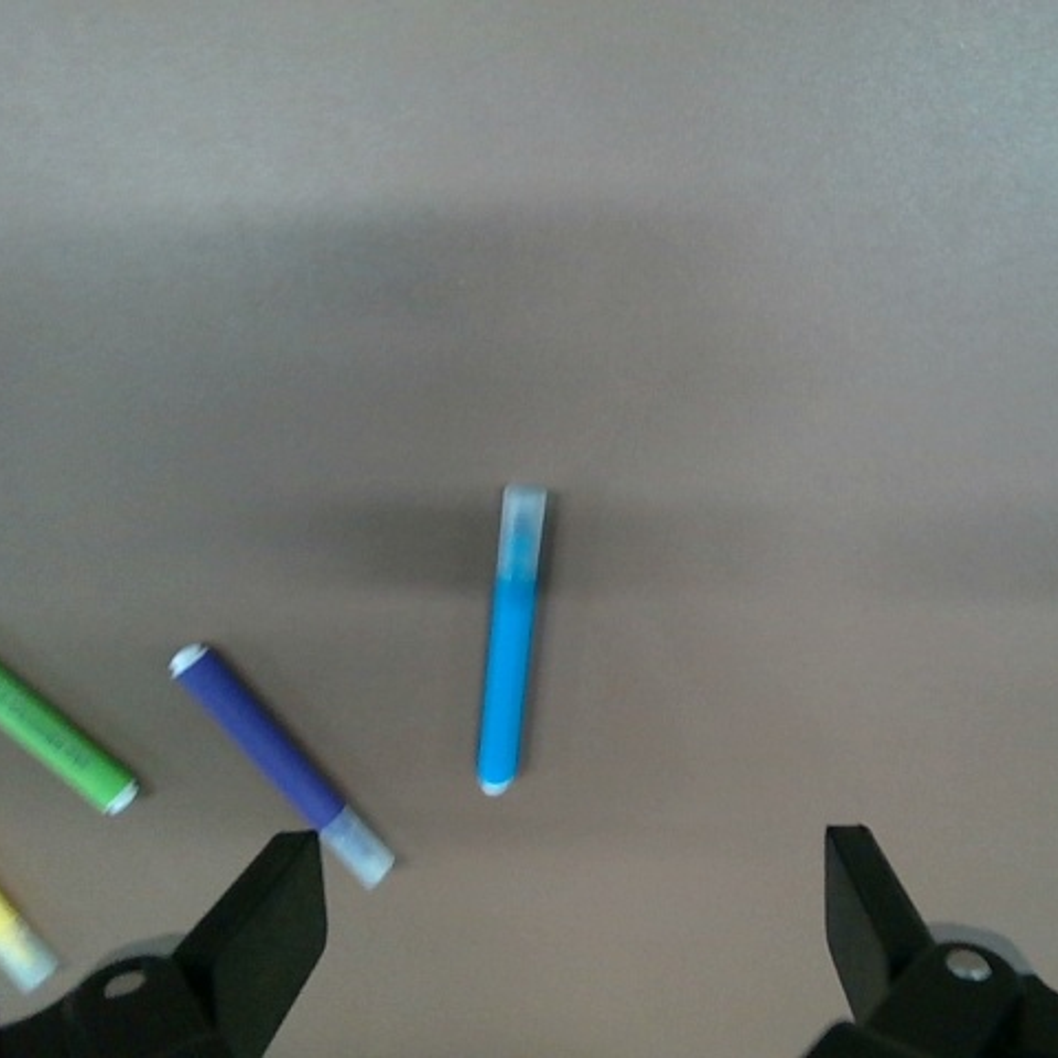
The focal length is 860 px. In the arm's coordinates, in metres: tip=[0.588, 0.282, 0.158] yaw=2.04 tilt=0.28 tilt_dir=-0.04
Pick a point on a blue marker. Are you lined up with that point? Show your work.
Blue marker: pixel (197, 666)
Where the gripper would land: (657, 537)
Offset right in the picture: about -0.190 m
Offset up in the picture: about -0.060 m
Picture right, in the arm's axes = (cos(yaw), sin(yaw)) = (cos(2.04), sin(2.04)) = (-0.452, 0.892)
Picture up, in the arm's axes = (-sin(yaw), cos(yaw)) = (-0.892, -0.452)
Move = offset right * picture right + offset up * picture up = -0.190 * (-0.452, 0.892) + (-0.060) * (-0.892, -0.452) = (0.139, -0.142) m
New position = tip + move = (0.588, 0.282) + (0.139, -0.142) = (0.727, 0.140) m
Distance to move = sqrt(0.139^2 + (-0.142)^2) = 0.199 m
Lined up (within 0.02 m)? 0.199 >= 0.02, so no
